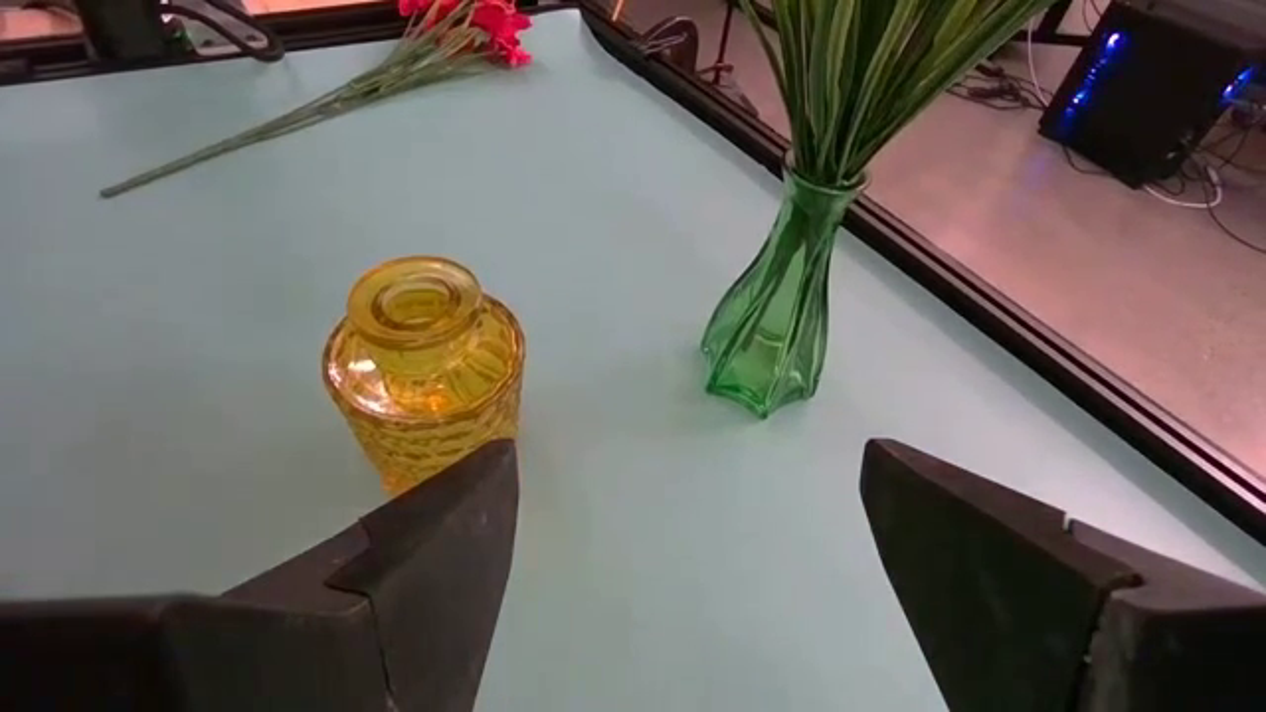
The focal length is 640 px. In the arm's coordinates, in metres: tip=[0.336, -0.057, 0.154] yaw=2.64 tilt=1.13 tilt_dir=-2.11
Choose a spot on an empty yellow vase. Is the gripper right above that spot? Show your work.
Empty yellow vase: pixel (422, 366)
Going straight down, the gripper lands: below the picture
Error right in the picture ≈ -0.080 m
Error up in the picture ≈ 0.084 m
Picture right, in the arm's axes = (cos(yaw), sin(yaw)) = (cos(2.64), sin(2.64)) = (-0.877, 0.481)
Picture up, in the arm's axes = (-sin(yaw), cos(yaw)) = (-0.481, -0.877)
Move = error right * picture right + error up * picture up = -0.080 * (-0.877, 0.481) + 0.084 * (-0.481, -0.877) = (0.030, -0.112) m
Goal = tip + move = (0.336, -0.057) + (0.030, -0.112) = (0.366, -0.169) m
Distance to move = sqrt(0.030^2 + (-0.112)^2) = 0.116 m
Lined up (within 0.02 m)? 0.116 >= 0.02, so no
